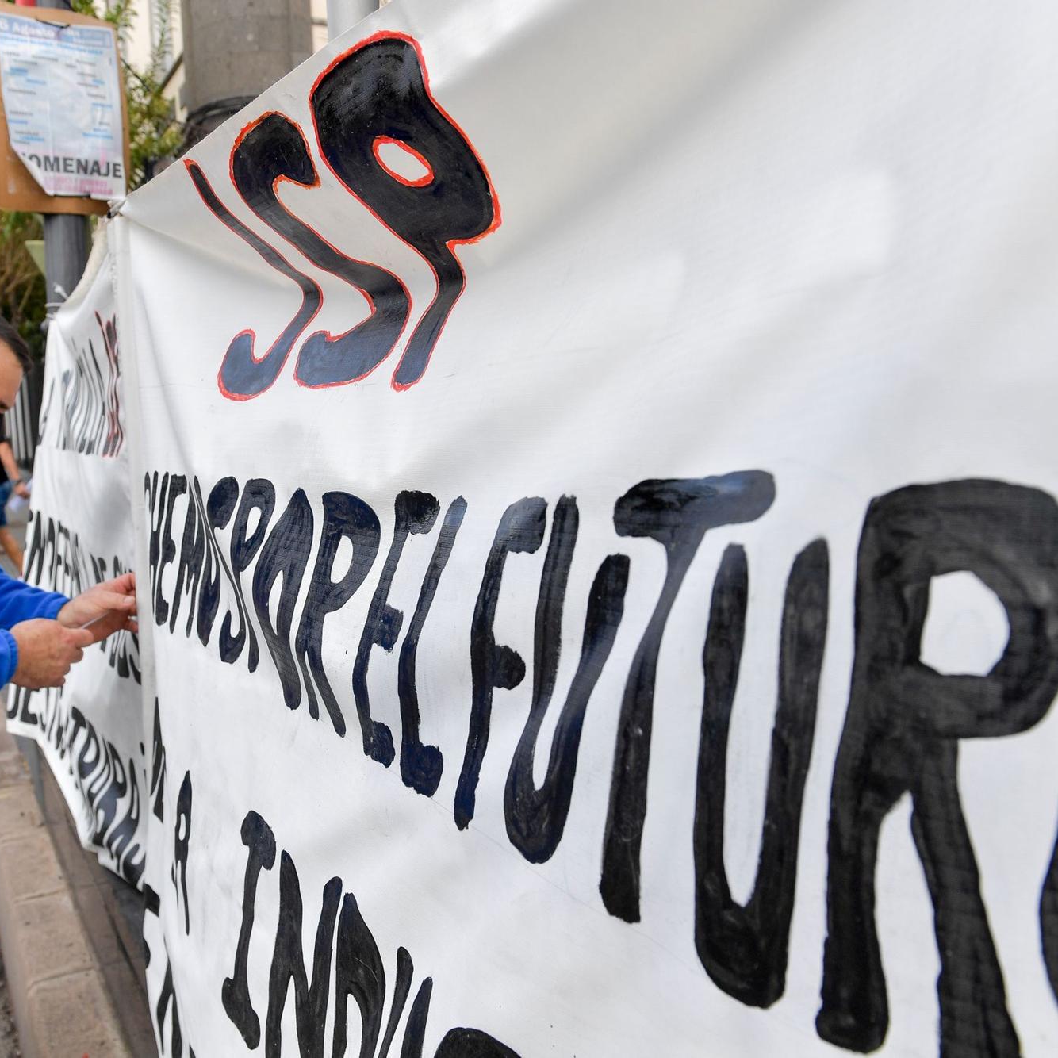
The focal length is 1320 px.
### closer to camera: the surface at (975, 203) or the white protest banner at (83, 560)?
the surface at (975, 203)

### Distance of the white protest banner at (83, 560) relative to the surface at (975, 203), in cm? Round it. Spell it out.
one hundred ninety-eight centimetres

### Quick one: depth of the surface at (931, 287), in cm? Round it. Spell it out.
ninety-seven centimetres

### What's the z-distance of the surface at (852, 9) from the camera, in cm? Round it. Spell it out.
one hundred two centimetres

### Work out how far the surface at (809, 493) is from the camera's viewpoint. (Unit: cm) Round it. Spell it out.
one hundred three centimetres

